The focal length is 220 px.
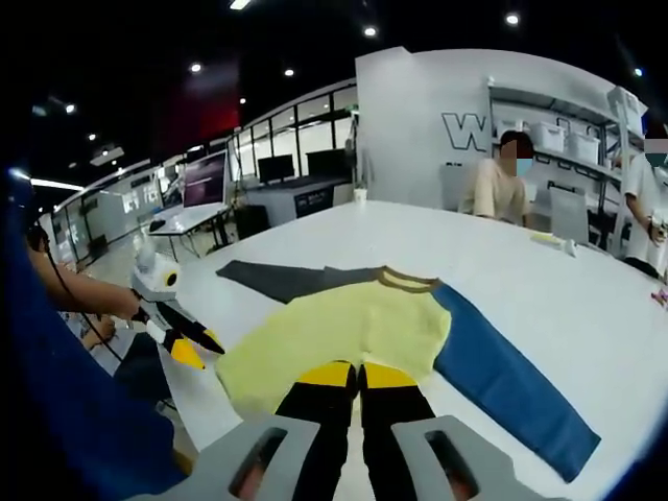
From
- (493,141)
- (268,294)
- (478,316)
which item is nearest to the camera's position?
(478,316)

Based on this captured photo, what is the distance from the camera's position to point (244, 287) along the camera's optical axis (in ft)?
1.600

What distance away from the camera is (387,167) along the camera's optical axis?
276.9 cm

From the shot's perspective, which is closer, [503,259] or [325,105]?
[503,259]

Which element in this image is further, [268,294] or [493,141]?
[493,141]

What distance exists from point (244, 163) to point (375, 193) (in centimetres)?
384.2

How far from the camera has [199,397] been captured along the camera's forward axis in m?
0.225

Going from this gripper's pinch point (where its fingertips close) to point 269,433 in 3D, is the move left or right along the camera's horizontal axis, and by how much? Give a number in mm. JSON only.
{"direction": "left", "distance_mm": 35}

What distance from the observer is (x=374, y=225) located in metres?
0.831

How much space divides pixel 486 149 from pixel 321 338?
108.99 inches

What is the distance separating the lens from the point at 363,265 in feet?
1.814

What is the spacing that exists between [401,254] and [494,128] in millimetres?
1945

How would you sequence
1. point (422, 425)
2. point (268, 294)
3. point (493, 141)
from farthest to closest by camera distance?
point (493, 141) → point (268, 294) → point (422, 425)

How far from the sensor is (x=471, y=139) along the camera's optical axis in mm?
2039

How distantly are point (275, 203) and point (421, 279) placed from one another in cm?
235.0

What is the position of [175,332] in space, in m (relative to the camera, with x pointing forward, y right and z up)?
(0.226, -0.232, -0.093)

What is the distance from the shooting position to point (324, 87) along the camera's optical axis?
2.830m

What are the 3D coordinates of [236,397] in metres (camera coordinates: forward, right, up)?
(0.233, -0.148, -0.179)

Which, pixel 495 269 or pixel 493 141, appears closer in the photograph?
pixel 495 269

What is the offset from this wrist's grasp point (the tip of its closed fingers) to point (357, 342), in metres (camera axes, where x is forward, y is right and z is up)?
(0.190, 0.005, -0.063)

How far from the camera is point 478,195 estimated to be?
1024mm

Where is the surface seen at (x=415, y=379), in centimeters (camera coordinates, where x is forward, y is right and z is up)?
(25.2, 9.0, -15.0)

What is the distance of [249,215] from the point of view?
266.2 cm

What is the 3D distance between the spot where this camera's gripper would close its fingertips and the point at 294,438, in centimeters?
8.4

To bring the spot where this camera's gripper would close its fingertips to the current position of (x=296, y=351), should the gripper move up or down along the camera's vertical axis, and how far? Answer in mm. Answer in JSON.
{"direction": "down", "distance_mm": 76}

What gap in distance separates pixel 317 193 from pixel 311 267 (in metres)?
2.127

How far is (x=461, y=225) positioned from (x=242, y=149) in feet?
19.001
